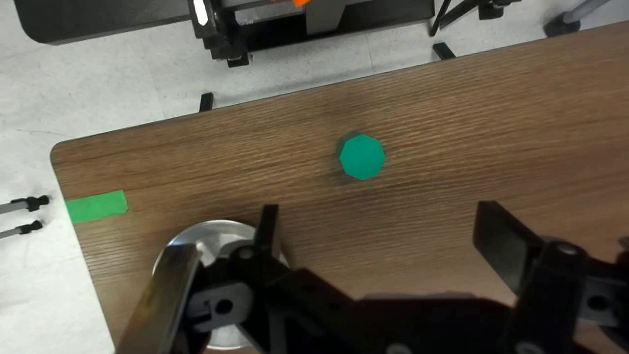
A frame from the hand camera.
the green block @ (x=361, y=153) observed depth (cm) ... 32.2
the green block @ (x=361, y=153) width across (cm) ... 4.3
